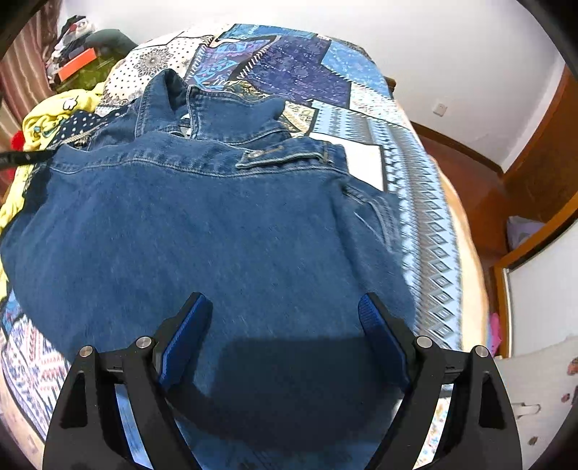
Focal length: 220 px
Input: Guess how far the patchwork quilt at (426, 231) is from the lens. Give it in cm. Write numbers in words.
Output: Eighteen centimetres
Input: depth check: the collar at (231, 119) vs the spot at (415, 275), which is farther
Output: The collar at (231, 119)
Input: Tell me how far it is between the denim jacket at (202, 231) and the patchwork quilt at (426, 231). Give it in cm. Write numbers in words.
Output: Nineteen centimetres
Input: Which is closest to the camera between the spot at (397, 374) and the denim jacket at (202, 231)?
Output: The spot at (397, 374)
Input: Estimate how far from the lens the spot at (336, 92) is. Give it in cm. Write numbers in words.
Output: Thirty-seven centimetres
